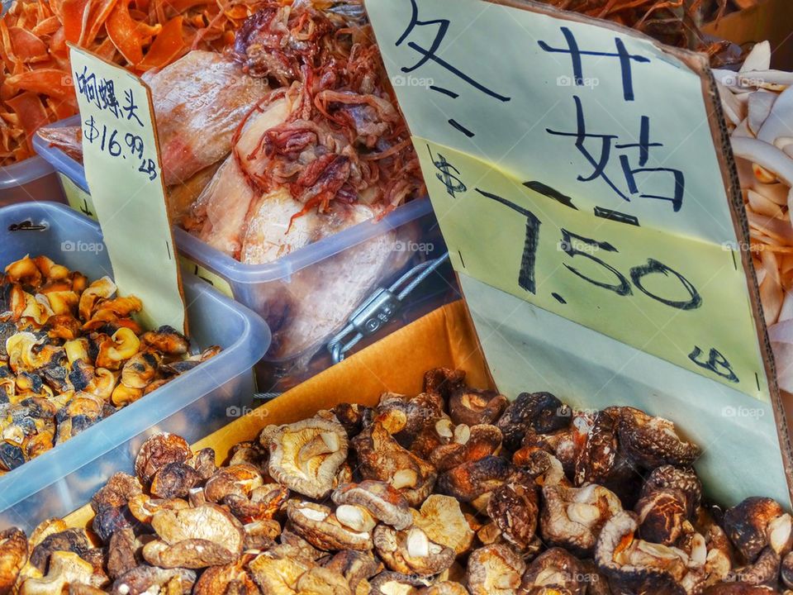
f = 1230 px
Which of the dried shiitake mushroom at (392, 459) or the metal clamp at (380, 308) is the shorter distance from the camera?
The dried shiitake mushroom is in front.
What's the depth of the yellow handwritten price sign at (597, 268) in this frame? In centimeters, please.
The camera is 63.3 centimeters from the yellow handwritten price sign at (597, 268).
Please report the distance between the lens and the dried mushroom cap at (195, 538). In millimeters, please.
603 millimeters, roughly.
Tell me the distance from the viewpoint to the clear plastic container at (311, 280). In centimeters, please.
Looks like 79.4 centimeters.
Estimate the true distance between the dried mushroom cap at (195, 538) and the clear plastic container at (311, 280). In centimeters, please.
Around 23.4 centimeters.
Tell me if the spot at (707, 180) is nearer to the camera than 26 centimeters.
no
